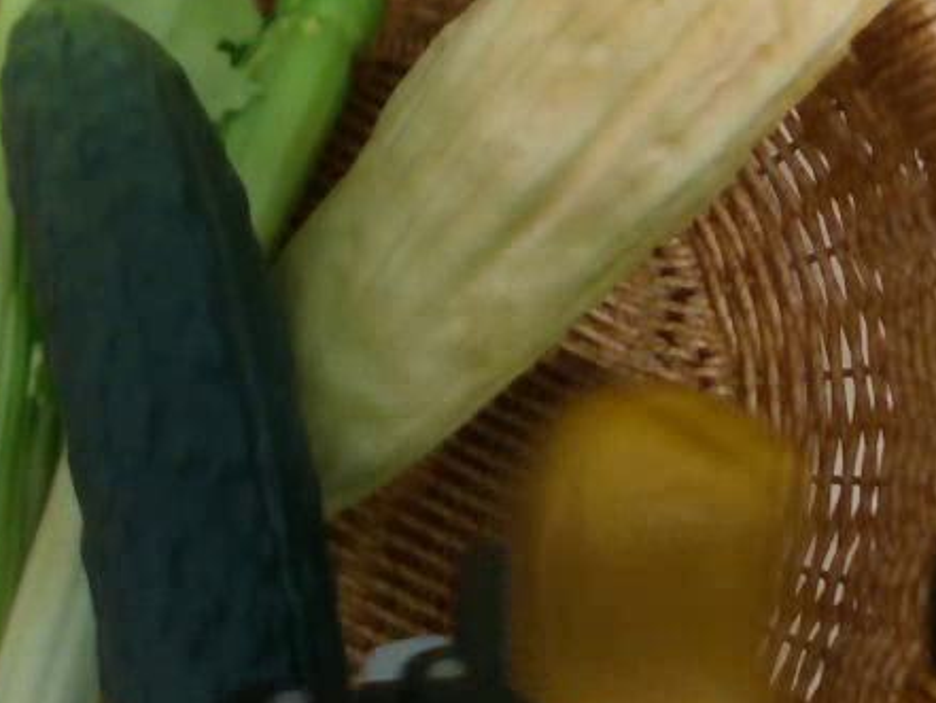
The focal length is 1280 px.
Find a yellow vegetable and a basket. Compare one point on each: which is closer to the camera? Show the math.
Yellow vegetable: at (599, 96), depth ≈ 20.5 cm
Basket: at (867, 292), depth ≈ 26.8 cm
Compare the depths: 20.5 < 26.8
Closer: yellow vegetable
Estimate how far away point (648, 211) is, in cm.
21.5
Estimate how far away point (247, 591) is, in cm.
19.9
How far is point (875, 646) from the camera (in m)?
0.254
